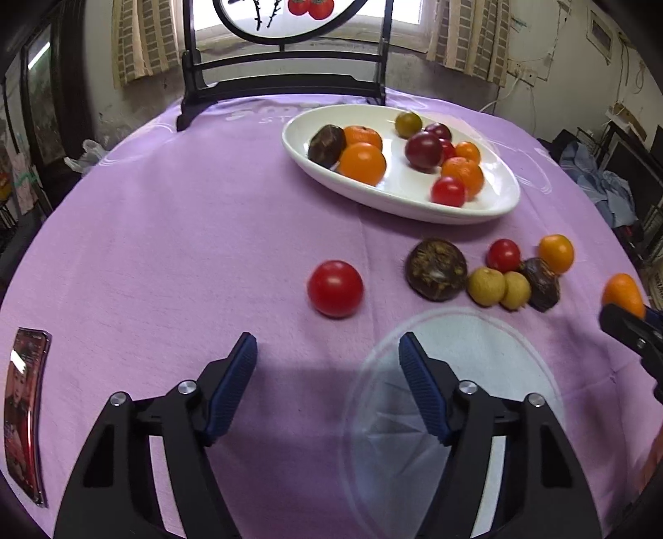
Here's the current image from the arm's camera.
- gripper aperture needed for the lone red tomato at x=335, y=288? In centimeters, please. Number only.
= 3
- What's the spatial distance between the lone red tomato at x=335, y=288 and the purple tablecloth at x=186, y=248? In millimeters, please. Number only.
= 118
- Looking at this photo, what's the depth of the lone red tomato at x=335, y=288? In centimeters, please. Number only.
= 13
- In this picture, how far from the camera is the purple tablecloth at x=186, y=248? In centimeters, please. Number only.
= 17
